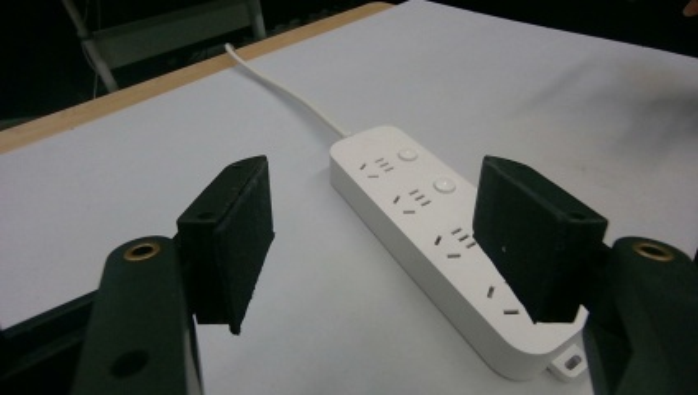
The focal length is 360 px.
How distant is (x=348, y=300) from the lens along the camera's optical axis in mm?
224

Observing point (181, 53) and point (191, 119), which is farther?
point (181, 53)

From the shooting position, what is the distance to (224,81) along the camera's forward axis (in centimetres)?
45.6

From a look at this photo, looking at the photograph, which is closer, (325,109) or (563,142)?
(563,142)

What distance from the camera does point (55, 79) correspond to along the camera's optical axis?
154.3cm

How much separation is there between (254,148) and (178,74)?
0.232m

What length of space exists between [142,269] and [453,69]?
1.488 feet

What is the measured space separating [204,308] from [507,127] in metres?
0.345

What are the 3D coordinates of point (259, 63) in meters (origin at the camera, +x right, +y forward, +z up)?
(-0.123, 0.487, 0.184)

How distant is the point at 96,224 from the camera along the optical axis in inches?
11.13

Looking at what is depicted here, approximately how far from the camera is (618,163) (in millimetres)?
306

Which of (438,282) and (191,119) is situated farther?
(191,119)

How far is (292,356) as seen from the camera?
0.200m

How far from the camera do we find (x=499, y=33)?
52.9 centimetres

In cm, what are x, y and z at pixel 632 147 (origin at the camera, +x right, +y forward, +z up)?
(25.7, 32.1, 4.6)

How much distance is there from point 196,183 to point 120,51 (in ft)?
5.306

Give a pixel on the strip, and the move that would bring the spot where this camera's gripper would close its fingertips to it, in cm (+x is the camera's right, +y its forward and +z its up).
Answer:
(428, 223), offset (4.1, 11.6, -1.4)

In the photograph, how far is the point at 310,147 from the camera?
34.2 centimetres
